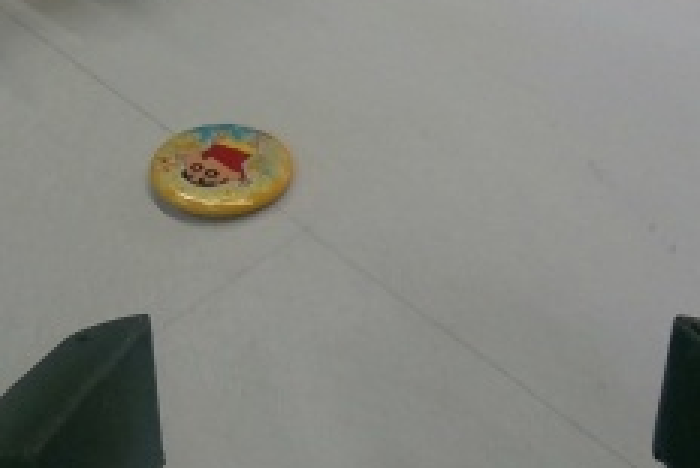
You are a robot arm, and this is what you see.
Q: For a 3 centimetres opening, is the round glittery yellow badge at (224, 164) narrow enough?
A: No
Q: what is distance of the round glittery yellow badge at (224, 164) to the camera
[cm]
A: Around 20.2 centimetres
